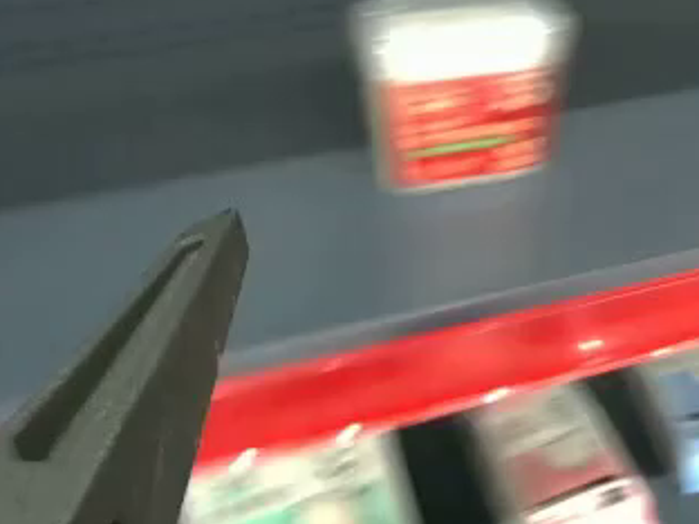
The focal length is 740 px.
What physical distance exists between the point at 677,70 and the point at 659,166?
0.397 feet

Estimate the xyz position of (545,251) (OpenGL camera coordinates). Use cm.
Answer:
(9.5, 0.5, -34.7)

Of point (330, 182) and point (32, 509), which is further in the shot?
point (330, 182)

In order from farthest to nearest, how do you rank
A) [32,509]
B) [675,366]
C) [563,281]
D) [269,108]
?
[675,366] → [269,108] → [563,281] → [32,509]

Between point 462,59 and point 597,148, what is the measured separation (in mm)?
111

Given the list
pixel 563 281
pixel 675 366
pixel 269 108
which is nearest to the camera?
pixel 563 281

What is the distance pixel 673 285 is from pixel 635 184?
0.069 meters

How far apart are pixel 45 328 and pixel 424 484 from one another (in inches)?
18.22

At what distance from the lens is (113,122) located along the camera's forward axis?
0.501 m

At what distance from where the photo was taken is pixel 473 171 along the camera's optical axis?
38.7 centimetres

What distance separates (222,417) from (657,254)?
0.213 m

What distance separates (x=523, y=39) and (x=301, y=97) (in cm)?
18.1

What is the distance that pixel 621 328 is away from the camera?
13.49 inches

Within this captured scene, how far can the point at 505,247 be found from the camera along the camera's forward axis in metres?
0.354

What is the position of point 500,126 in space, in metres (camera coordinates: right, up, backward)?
(0.077, 0.069, -0.368)

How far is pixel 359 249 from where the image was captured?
14.53 inches

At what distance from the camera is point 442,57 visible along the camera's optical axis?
1.142 ft

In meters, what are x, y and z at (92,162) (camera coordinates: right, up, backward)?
(-0.148, 0.059, -0.468)

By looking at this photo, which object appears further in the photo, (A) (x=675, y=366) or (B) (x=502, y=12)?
(A) (x=675, y=366)

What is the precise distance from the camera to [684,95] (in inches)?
17.34

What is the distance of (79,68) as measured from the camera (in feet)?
1.857

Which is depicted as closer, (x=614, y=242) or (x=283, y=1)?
(x=614, y=242)

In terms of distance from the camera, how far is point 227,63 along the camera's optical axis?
54.4 centimetres
